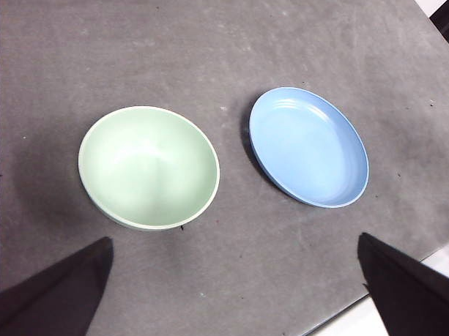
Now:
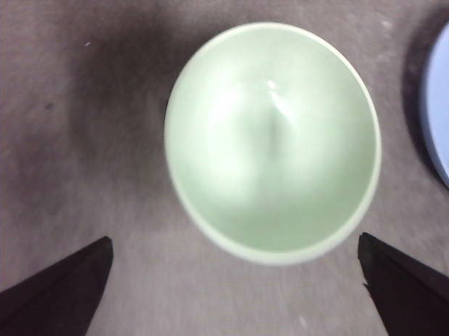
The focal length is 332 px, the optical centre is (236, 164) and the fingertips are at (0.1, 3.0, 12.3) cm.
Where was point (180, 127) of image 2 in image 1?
[90, 167]
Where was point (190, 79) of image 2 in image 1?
[93, 138]
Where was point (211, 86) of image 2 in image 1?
[108, 145]
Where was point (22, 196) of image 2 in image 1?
out of view
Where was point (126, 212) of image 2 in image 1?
[58, 235]
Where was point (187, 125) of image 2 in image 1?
[94, 168]
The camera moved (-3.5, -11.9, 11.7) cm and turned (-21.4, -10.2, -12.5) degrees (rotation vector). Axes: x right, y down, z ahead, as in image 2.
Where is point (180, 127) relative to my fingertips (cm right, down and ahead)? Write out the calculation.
In image 1: (90, 167)
Lens distortion: small
Corrected for the turn = (90, 167) rotated by (21.4, 10.2, 12.5) degrees = (164, 15)
Shift in y = 15 − 127 = -112 px
Pixels from centre = 15 − 164 = -149 px
Depth = (focal length × move down − pixels from centre × move ahead) ÷ shift = (332 × (-11.9) − (-149) × 11.7) ÷ (-112) = (-3950.8 − (-1743.3)) ÷ (-112) = -2207.5 ÷ (-112) = 19.7 cm
Right of the camera = (x − centre x) × depth ÷ focal length = (180 − 236) × 19.7 ÷ 332 = -3.3 cm
Down from the camera = (y − centre y) × depth ÷ focal length = (127 − 164) × 19.7 ÷ 332 = -2.2 cm
Offset = (right, down, depth) − fingertips = (-3.3, -2.2, 19.7) − (0.1, 3.0, 12.3) = (-3.4, -5.2, 7.4) cm
If I closed now, would that point be between the fingertips? no
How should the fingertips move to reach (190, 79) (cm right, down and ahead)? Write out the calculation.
In image 1: (93, 138)
Lens distortion: small
Corrected for the turn = (93, 138) rotated by (21.4, 10.2, 12.5) degrees = (170, -18)
Shift in y = -18 − 79 = -97 px
Pixels from centre = -18 − 164 = -182 px
Depth = (focal length × move down − pixels from centre × move ahead) ÷ shift = (332 × (-11.9) − (-182) × 11.7) ÷ (-97) = (-3950.8 − (-2129.4)) ÷ (-97) = -1821.4 ÷ (-97) = 18.8 cm
Right of the camera = (x − centre x) × depth ÷ focal length = (190 − 236) × 18.8 ÷ 332 = -2.6 cm
Down from the camera = (y − centre y) × depth ÷ focal length = (79 − 164) × 18.8 ÷ 332 = -4.8 cm
Offset = (right, down, depth) − fingertips = (-2.6, -4.8, 18.8) − (0.1, 3.0, 12.3) = (-2.7, -7.8, 6.5) cm
If I closed now, would that point be between the fingertips? no
